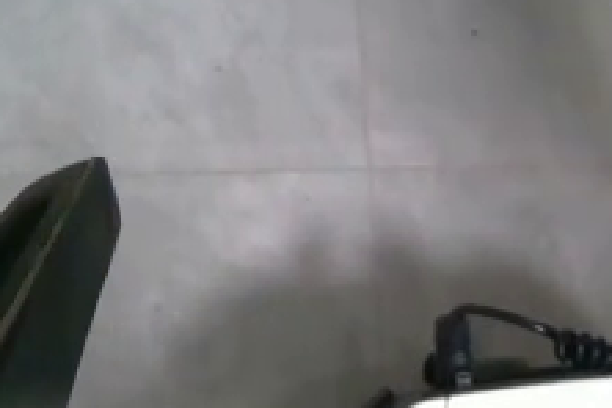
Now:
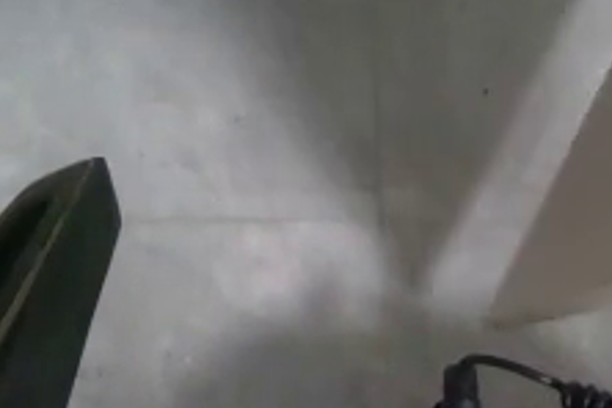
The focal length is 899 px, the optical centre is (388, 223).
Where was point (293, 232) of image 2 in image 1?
[281, 184]
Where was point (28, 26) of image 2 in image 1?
out of view
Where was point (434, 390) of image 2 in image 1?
[426, 340]
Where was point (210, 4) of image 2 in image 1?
out of view
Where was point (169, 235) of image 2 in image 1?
[155, 189]
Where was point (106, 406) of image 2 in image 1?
[98, 364]
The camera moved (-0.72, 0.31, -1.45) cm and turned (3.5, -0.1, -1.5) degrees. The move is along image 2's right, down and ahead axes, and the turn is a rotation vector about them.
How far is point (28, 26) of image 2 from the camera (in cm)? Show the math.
In image 1: out of view, so can't triangulate
Depth ≈ 71.0 cm
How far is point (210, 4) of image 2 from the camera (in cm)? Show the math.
In image 1: out of view, so can't triangulate
Depth ≈ 74.3 cm
